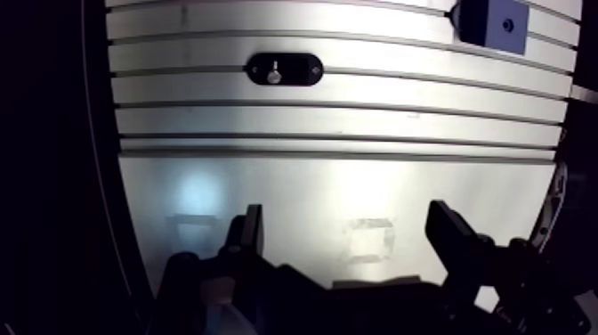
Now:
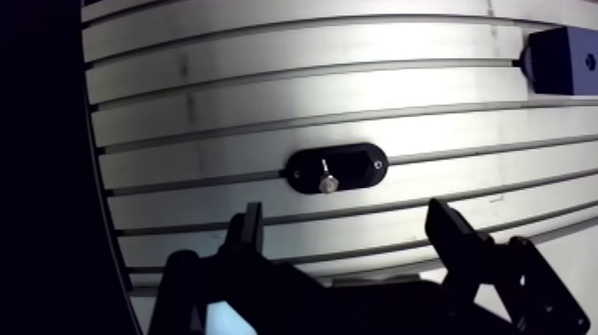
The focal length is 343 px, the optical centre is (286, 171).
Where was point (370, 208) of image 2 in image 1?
[306, 102]
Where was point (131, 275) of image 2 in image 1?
[121, 140]
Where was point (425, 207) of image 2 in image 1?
[351, 109]
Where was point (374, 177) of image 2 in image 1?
[311, 79]
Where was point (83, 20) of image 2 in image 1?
out of view
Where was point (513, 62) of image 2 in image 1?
[444, 13]
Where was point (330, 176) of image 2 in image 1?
[275, 72]
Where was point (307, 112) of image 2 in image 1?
[270, 27]
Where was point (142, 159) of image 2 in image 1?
[142, 49]
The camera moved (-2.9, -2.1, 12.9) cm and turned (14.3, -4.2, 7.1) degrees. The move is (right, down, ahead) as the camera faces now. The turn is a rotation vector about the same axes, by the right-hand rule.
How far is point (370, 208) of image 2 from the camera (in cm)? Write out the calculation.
Match in image 1: (306, 102)
Lens distortion: small
Corrected for the turn = (306, 102) rotated by (-14.3, 4.2, -7.1) degrees = (327, 185)
Parallax in x = 327 - 370 = -43 px
Pixels from centre = 327 - 286 = 41 px
Depth = (focal length · move right - pixels from centre · move ahead) / parallax = (343 · (-2.9) - 41 · 12.9) / (-43) = (-994.7 - 528.9) / (-43) = -1523.6 / (-43) = 35.4 cm
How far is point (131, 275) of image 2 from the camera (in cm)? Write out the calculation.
Match in image 1: (121, 140)
Lens distortion: too large to triangulate
Depth by eye ≈ 38.1 cm
